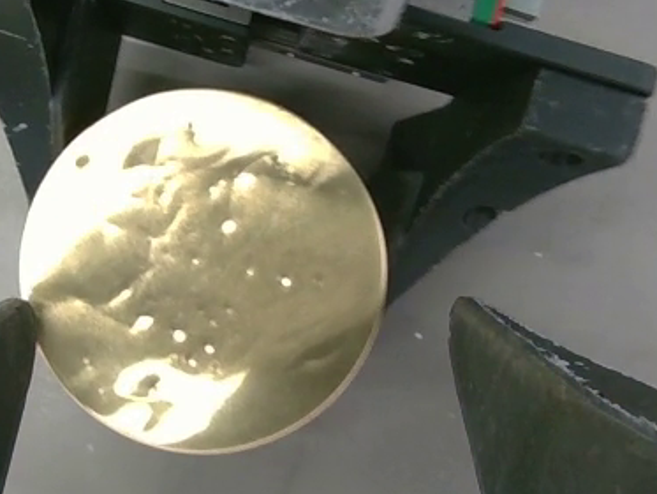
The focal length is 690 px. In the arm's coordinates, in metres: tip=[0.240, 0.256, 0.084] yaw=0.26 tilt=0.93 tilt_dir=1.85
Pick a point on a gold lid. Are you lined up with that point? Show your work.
Gold lid: pixel (206, 261)
Spot straight below the gripper: (242, 323)
Error right in the image ~ -0.008 m
Error up in the image ~ 0.013 m
Image right, in the arm's axes = (cos(yaw), sin(yaw)) = (cos(0.26), sin(0.26)) = (0.966, 0.257)
Image up, in the arm's axes = (-sin(yaw), cos(yaw)) = (-0.257, 0.966)
Move = error right * image right + error up * image up = -0.008 * (0.966, 0.257) + 0.013 * (-0.257, 0.966) = (-0.011, 0.011) m
Target = tip + move = (0.240, 0.256) + (-0.011, 0.011) = (0.229, 0.267) m
Distance to move = sqrt((-0.011)**2 + 0.011**2) = 0.016 m
Lined up (within 0.02 m)? 0.016 < 0.02, so yes
